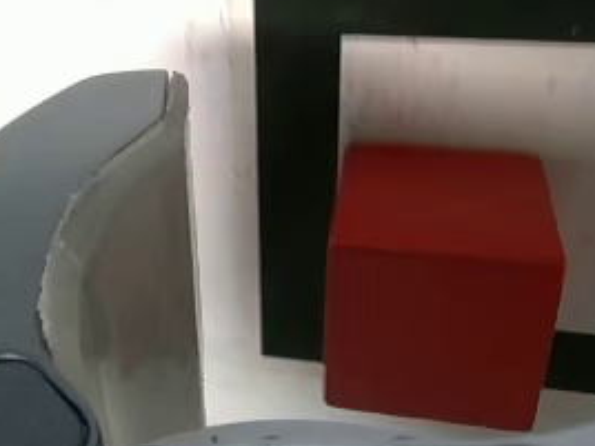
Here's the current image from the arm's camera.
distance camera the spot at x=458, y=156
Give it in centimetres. About 18.6 cm
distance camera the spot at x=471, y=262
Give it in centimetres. About 15.6 cm
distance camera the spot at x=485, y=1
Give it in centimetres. About 17.1 cm
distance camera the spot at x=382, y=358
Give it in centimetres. About 17.1 cm
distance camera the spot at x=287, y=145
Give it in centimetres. About 19.4 cm
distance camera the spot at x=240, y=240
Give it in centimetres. About 21.0 cm
